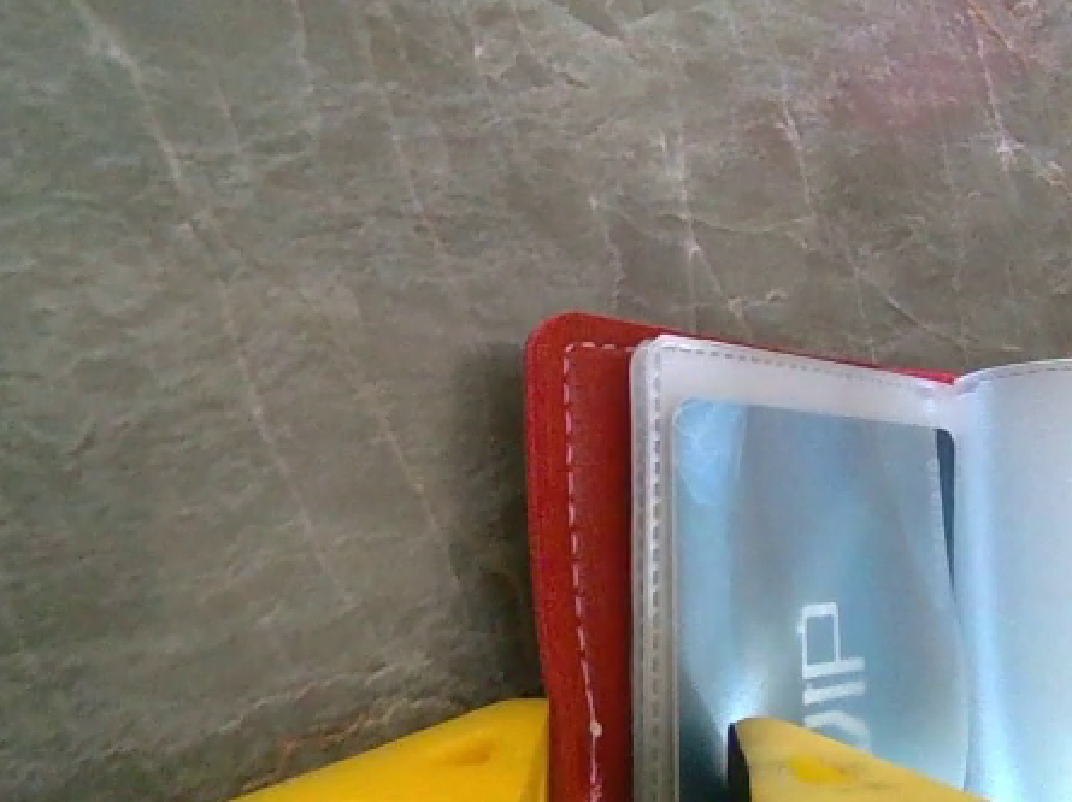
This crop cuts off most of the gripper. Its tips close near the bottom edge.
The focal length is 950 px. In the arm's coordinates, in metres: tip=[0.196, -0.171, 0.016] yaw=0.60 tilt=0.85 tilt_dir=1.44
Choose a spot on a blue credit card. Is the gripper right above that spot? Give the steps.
Blue credit card: at (817, 620)
Where the gripper would land: (643, 774)
Offset right in the image ≈ 0.023 m
Offset up in the image ≈ 0.014 m
Image right, in the arm's axes = (cos(yaw), sin(yaw)) = (cos(0.60), sin(0.60)) = (0.825, 0.565)
Image up, in the arm's axes = (-sin(yaw), cos(yaw)) = (-0.565, 0.825)
Move = offset right × image right + offset up × image up = 0.023 × (0.825, 0.565) + 0.014 × (-0.565, 0.825) = (0.011, 0.025) m
Target = tip + move = (0.196, -0.171) + (0.011, 0.025) = (0.207, -0.146) m
Distance to move = √(0.011² + 0.025²) = 0.027 m
Lined up (within 0.02 m)? 0.027 ≥ 0.02, so no
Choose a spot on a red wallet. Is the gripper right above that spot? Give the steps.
Red wallet: at (576, 350)
Where the gripper would land: (643, 774)
Offset right in the image ≈ -0.008 m
Offset up in the image ≈ 0.042 m
Image right, in the arm's axes = (cos(yaw), sin(yaw)) = (cos(0.60), sin(0.60)) = (0.825, 0.565)
Image up, in the arm's axes = (-sin(yaw), cos(yaw)) = (-0.565, 0.825)
Move = offset right × image right + offset up × image up = -0.008 × (0.825, 0.565) + 0.042 × (-0.565, 0.825) = (-0.030, 0.030) m
Target = tip + move = (0.196, -0.171) + (-0.030, 0.030) = (0.166, -0.141) m
Distance to move = √((-0.030)² + 0.030²) = 0.042 m
Lined up (within 0.02 m)? 0.042 ≥ 0.02, so no
